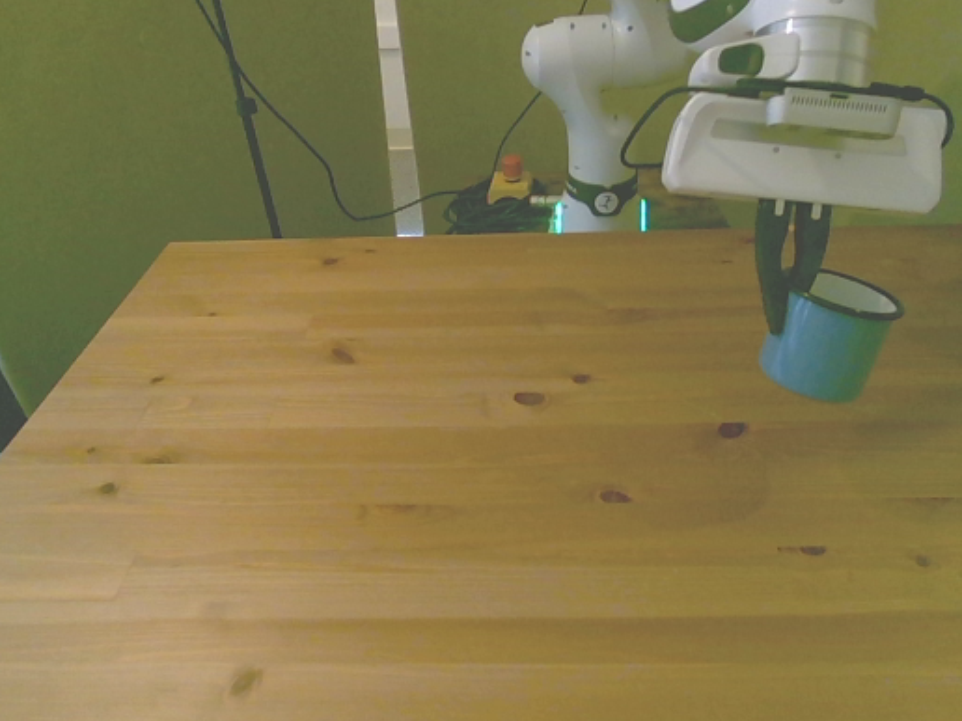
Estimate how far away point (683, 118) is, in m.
0.542
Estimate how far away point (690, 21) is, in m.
0.601
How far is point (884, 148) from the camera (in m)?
0.537
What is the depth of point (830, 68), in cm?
51.3
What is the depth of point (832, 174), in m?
0.538
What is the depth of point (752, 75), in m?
0.527
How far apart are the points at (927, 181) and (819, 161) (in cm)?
7.7
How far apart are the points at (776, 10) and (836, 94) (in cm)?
7.5
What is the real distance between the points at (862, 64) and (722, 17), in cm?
11.5
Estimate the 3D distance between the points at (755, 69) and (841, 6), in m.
0.070
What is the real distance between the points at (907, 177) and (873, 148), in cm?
3.2
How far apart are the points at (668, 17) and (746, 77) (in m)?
0.133
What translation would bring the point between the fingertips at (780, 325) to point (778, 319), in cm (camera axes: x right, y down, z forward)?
-0.6, -0.5, -1.1
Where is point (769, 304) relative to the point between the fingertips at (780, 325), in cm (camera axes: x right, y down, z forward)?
-1.1, -1.6, -0.6
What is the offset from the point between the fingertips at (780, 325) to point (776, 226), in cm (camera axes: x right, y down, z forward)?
-0.7, -7.4, -1.1
